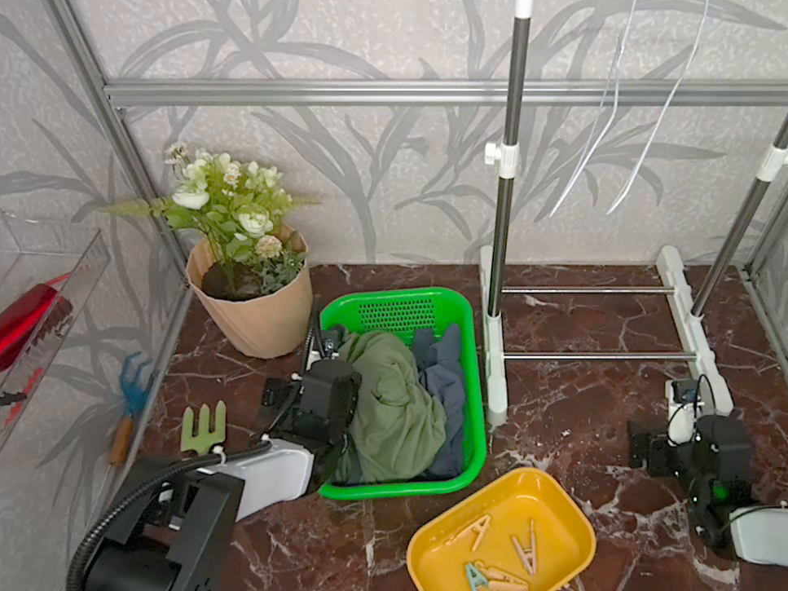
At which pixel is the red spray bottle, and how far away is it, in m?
(22, 324), 0.686 m
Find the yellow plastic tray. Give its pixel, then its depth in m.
(503, 544), 0.864 m
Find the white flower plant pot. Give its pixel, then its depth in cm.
(246, 248), 96.8 cm
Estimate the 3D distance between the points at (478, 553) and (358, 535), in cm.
17.8
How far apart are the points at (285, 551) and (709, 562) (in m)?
0.61
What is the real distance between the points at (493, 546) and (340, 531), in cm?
22.7
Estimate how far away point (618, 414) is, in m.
1.02
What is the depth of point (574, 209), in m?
1.18
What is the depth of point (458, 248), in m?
1.25
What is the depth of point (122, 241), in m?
1.06
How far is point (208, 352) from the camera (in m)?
1.10
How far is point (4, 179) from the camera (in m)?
0.79
